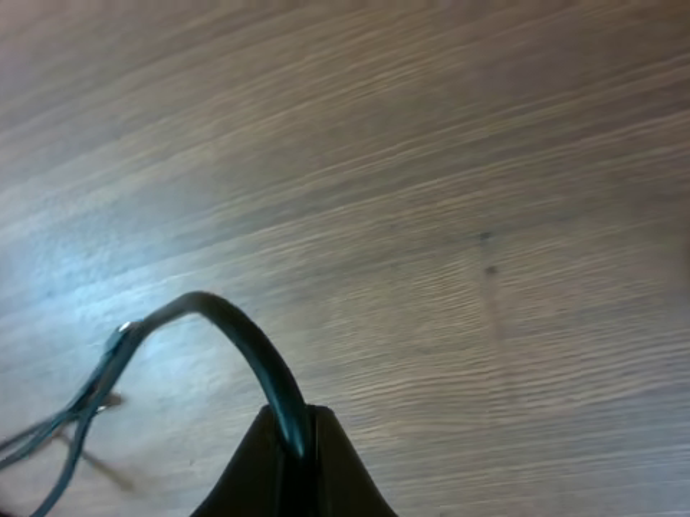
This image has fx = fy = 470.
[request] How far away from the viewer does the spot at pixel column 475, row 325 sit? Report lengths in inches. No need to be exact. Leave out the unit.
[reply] 11
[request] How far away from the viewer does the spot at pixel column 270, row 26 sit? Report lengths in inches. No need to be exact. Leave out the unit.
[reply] 12
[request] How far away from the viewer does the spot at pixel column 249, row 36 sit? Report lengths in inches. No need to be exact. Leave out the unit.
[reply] 12
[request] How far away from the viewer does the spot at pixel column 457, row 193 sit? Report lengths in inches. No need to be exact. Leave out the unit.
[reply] 11
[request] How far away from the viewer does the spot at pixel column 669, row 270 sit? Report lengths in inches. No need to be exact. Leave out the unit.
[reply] 10
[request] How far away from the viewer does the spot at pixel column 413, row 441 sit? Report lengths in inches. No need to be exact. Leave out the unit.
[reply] 11
